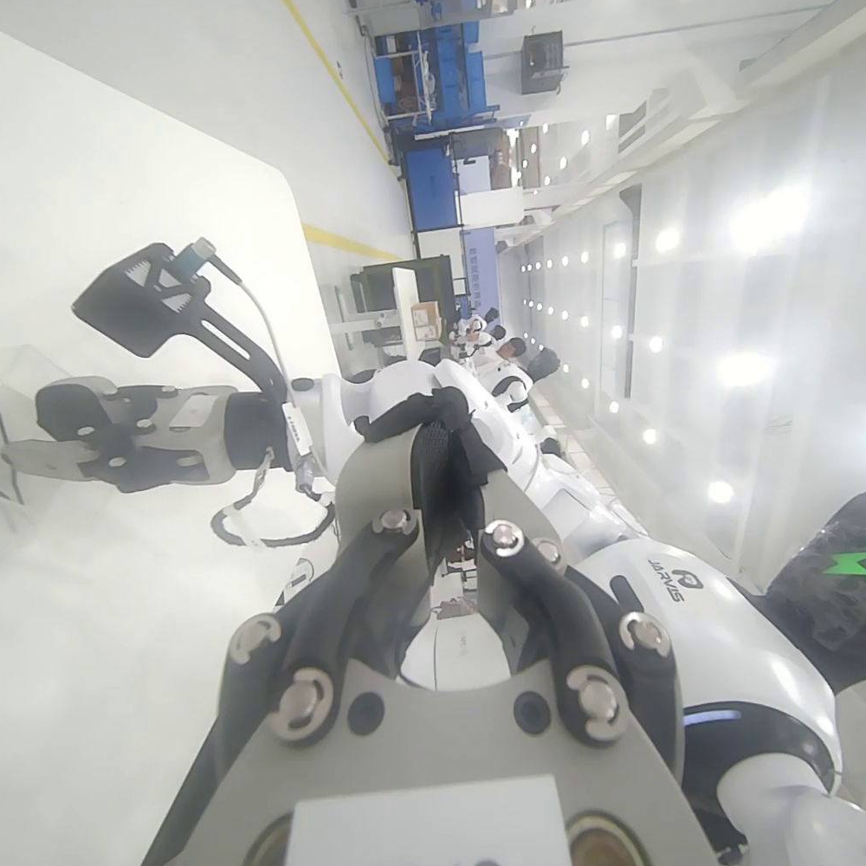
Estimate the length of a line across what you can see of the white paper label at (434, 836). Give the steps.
Physical size ≈ 3.4 cm
Edges: (290, 836), (565, 836)
Size in pixels = 565 - 290 = 275 px
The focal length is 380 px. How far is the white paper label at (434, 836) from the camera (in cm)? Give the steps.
Depth = focal length × physical size / size in pixels = 380 × 3.4 / 275 = 4.7 cm
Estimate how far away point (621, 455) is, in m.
6.25
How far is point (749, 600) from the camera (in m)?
0.52
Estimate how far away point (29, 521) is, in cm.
26.6
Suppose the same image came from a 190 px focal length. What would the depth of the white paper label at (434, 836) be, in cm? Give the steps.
Depth = focal length × physical size / size in pixels = 190 × 3.4 / 275 = 2.3 cm
